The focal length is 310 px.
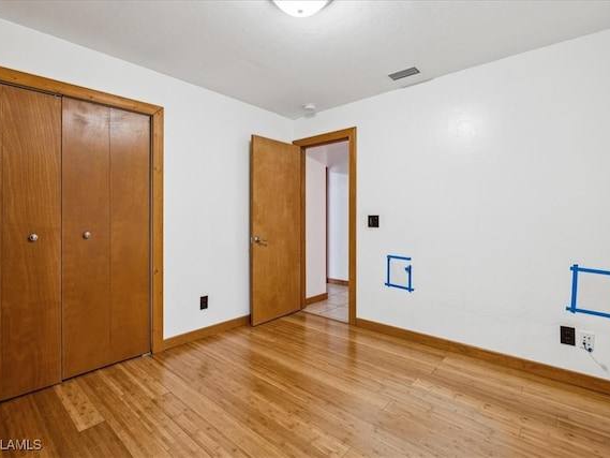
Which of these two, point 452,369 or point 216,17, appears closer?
point 216,17

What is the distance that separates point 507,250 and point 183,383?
2566 millimetres

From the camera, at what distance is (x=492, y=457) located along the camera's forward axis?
1.45m

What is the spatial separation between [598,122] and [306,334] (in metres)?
2.80

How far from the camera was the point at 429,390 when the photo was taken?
6.61 feet

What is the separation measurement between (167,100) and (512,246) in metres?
3.07

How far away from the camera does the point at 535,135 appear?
2213 millimetres

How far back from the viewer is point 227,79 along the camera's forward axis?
2.76 meters

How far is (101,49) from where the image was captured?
2268 mm

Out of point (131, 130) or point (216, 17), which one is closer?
point (216, 17)

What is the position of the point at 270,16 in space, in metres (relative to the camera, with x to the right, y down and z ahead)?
(-0.20, -1.28, 1.85)

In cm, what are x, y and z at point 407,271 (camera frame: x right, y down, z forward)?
(97, 40, 288)

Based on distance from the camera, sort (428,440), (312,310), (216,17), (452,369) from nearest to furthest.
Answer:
(428,440)
(216,17)
(452,369)
(312,310)

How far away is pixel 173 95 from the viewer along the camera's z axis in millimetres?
2715

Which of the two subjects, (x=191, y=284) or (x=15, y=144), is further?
(x=191, y=284)

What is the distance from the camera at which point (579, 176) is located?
2060 mm

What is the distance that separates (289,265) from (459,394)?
6.98ft

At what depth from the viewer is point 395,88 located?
114 inches

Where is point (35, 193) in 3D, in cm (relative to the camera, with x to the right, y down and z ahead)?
(-175, -23, 204)

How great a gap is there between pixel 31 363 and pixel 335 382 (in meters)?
1.99

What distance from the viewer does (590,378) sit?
2017mm

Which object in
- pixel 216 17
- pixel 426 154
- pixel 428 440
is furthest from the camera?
pixel 426 154

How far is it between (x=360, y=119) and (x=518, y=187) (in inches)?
62.8
